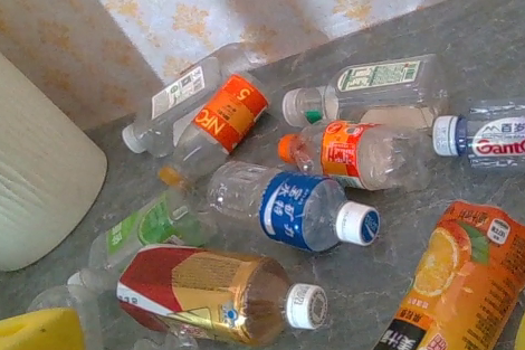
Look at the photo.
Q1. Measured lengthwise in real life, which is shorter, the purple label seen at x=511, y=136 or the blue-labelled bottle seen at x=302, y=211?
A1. the purple label

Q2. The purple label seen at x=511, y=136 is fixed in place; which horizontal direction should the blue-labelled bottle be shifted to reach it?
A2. right

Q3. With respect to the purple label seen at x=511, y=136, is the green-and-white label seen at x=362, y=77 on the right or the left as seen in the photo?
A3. left

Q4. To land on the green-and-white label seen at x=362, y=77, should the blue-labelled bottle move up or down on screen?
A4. up

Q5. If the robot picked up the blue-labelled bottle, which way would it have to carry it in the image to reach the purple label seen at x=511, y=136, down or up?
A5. up

